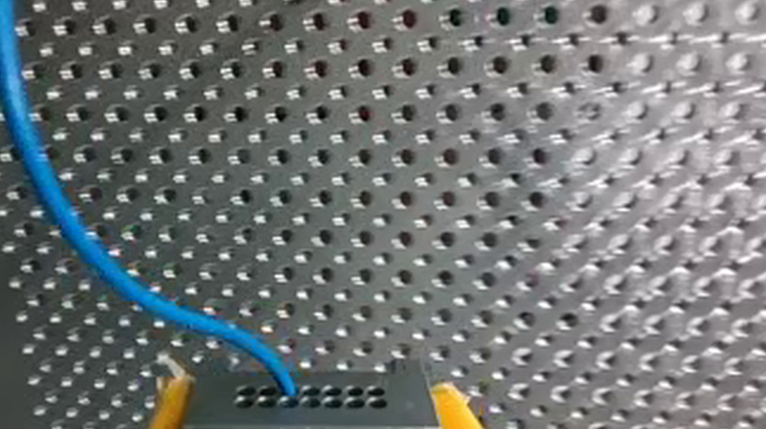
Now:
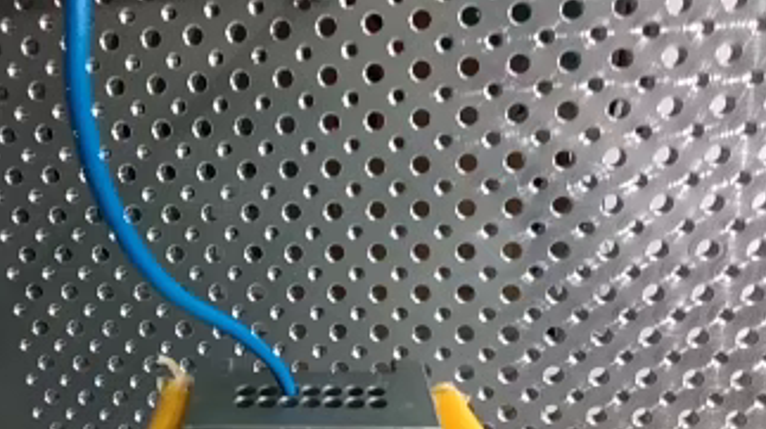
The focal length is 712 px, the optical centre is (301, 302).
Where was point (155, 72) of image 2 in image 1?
[150, 58]
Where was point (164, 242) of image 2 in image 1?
[159, 223]
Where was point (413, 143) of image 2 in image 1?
[399, 136]
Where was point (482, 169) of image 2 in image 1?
[463, 163]
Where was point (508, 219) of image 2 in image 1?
[486, 211]
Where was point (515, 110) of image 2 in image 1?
[497, 107]
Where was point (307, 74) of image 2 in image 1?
[297, 67]
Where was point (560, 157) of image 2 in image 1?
[536, 155]
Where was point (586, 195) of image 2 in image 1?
[560, 191]
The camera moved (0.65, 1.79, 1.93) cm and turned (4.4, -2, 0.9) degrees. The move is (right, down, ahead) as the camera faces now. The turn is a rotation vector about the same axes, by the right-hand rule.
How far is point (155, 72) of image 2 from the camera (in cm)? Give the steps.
Same point in image 1: (150, 58)
Lens distortion: small
Without the rotation = (150, 58) rotated by (-4.4, 2, -0.9) degrees = (176, 121)
Parallax in y = 121 − 72 = 49 px
Pixels from centre = 121 − 302 = -181 px
Depth = (focal length × move down − pixels from centre × move ahead) ÷ parallax = (712 × 1.79 − (-181) × 1.93) ÷ 49 = (1274.48 − (-349.33)) ÷ 49 = 1623.81 ÷ 49 = 33.1 cm
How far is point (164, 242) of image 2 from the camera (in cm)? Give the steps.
Same point in image 1: (159, 223)
Lens distortion: small
Without the rotation = (159, 223) rotated by (-4.4, 2, -0.9) degrees = (185, 280)
Parallax in y = 280 − 242 = 38 px
Pixels from centre = 280 − 302 = -22 px
Depth = (focal length × move down − pixels from centre × move ahead) ÷ parallax = (712 × 1.79 − (-22) × 1.93) ÷ 38 = (1274.48 − (-42.46)) ÷ 38 = 1316.94 ÷ 38 = 34.7 cm
